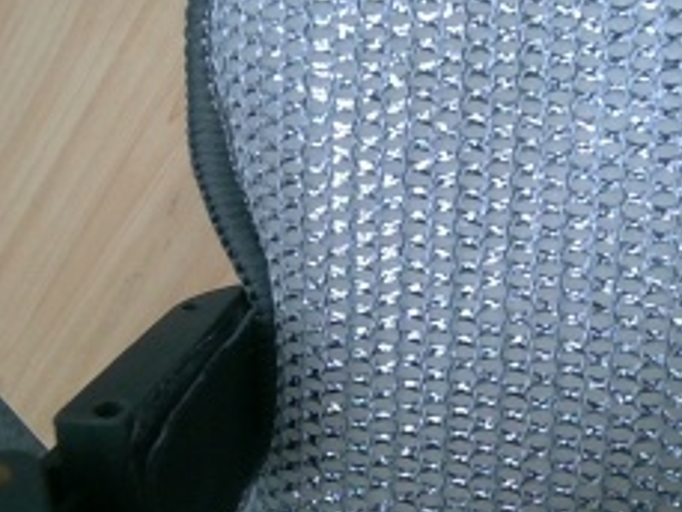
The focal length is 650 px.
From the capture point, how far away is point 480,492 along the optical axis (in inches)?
3.15

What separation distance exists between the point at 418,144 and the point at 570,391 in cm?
3.6

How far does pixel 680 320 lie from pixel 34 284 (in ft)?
1.061

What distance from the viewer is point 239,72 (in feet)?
0.280

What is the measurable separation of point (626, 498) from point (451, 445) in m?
0.023

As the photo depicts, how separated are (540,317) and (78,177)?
295 millimetres

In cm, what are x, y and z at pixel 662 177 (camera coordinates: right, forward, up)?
(3.9, 7.3, 1.0)

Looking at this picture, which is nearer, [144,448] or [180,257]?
[144,448]

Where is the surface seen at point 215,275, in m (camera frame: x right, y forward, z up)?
(-0.052, 0.288, -0.009)

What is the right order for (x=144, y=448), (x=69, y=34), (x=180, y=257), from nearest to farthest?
(x=144, y=448), (x=180, y=257), (x=69, y=34)

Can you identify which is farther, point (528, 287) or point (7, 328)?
point (7, 328)

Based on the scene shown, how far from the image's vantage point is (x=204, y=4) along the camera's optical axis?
87 millimetres

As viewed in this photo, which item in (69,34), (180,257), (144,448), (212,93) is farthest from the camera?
(69,34)

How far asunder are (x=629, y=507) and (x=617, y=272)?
0.099ft

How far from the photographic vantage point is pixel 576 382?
7.7 cm

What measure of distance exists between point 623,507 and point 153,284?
25.6cm

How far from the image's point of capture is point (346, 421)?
0.276 feet

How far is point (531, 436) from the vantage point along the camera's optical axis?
7.8cm

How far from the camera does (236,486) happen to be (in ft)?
0.276

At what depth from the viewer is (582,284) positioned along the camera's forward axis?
76 mm

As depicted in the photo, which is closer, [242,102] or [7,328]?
[242,102]

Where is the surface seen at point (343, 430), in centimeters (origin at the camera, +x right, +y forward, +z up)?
(0.1, 8.4, -2.3)

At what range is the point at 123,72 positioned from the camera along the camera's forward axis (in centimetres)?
32.2
